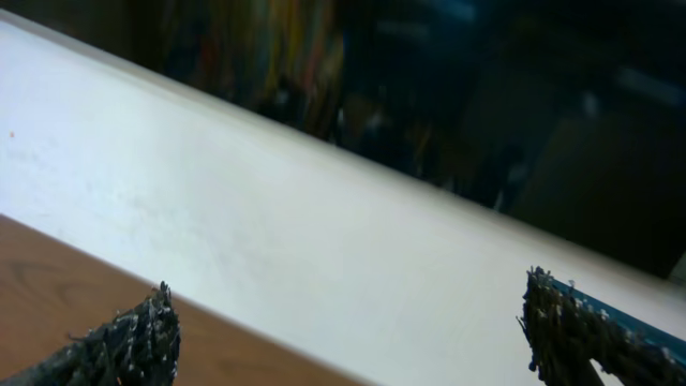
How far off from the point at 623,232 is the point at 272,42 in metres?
0.70

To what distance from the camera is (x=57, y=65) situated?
0.64 m

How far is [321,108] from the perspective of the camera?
640 mm

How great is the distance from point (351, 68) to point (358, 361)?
1.775 ft

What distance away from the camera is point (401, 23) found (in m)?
0.59

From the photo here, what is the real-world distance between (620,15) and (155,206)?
2.783 ft

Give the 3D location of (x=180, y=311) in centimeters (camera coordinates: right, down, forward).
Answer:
(-28.9, 21.8, 62.8)

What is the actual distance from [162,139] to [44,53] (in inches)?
10.80

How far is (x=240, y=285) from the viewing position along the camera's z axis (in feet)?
2.15

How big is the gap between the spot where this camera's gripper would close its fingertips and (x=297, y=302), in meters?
0.58

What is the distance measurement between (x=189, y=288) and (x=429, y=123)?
1.800ft

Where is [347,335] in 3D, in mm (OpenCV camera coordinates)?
(15, 267, 644)

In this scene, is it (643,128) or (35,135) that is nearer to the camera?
(643,128)

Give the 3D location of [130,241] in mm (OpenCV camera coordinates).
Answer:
(-407, 98, 671)

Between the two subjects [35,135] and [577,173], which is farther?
[35,135]

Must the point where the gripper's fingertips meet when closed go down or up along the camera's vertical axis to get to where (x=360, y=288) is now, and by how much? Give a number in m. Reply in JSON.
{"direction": "down", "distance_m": 0.141}

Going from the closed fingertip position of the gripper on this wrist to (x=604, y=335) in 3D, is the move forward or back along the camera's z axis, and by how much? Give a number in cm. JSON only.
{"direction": "back", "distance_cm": 2.9}

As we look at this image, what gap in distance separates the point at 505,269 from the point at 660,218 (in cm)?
27.6

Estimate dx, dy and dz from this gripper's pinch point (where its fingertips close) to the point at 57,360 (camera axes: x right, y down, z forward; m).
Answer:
(-0.052, -0.003, -0.031)

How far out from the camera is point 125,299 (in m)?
0.60

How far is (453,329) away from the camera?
61.6cm

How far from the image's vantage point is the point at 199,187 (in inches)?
24.97

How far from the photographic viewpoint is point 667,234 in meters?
0.58

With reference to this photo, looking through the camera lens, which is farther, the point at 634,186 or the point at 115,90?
the point at 115,90

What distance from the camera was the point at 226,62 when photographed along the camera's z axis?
0.65m
